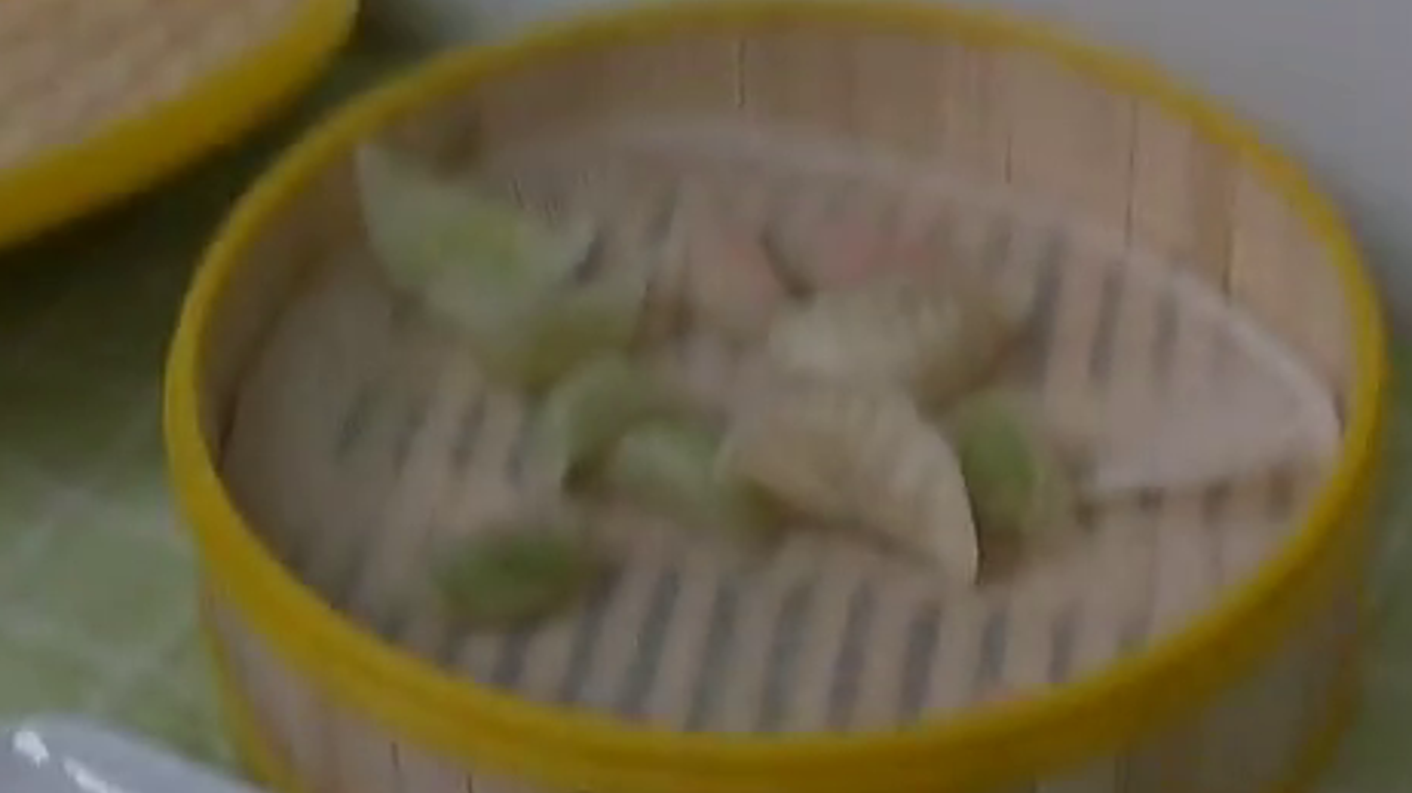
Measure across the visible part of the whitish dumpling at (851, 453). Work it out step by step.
Real size ≈ 5.1 cm
Edges: (749, 410), (969, 504)
Size in the image = √((969 - 749)² + (504 - 410)²) = 239 px
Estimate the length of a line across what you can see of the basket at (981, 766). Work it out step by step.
Real size ≈ 26.3 cm
Edges: (219, 233), (1351, 686)
Size in the image = √((1351 - 219)² + (686 - 233)²) = 1219 px
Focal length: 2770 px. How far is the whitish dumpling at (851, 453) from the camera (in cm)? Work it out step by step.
Depth = focal length × real size / size in the image = 2770 × 5.1 / 239 = 59.1 cm
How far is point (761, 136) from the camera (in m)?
0.705
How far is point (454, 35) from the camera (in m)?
0.807
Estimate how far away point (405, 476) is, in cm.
62.0
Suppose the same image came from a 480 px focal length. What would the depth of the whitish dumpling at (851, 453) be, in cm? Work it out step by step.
Depth = focal length × real size / size in the image = 480 × 5.1 / 239 = 10.2 cm
